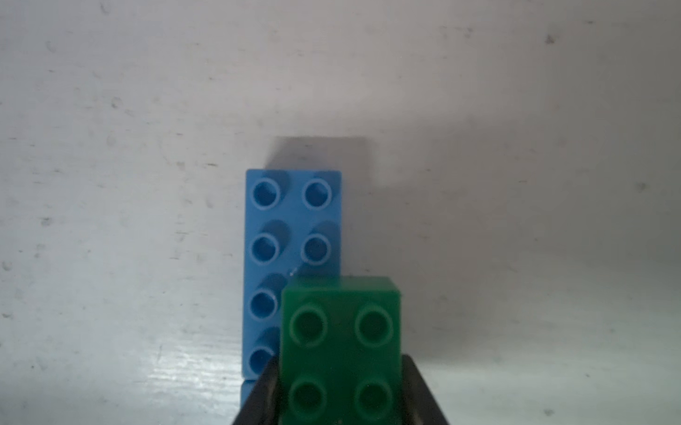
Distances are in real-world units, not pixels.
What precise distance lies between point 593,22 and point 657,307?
0.109m

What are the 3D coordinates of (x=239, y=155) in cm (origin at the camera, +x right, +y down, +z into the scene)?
(-3.9, -2.1, 11.9)

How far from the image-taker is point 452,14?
118mm

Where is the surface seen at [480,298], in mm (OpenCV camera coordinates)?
(55, 31, 126)

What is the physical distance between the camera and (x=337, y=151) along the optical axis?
4.75 inches

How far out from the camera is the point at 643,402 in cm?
13.0

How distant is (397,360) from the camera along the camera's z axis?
83 millimetres

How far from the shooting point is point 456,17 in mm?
118

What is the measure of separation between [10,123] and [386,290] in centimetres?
14.9

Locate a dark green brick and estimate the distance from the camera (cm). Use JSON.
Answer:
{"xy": [340, 343], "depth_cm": 8.2}

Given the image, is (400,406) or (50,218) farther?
(50,218)

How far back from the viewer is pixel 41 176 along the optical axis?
4.65 inches

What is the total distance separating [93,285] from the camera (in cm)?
12.2

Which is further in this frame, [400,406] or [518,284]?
[518,284]

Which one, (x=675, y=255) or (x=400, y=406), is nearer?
(x=400, y=406)

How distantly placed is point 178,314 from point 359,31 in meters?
0.123

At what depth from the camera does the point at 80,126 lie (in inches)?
4.61

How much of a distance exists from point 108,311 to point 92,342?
0.042 ft
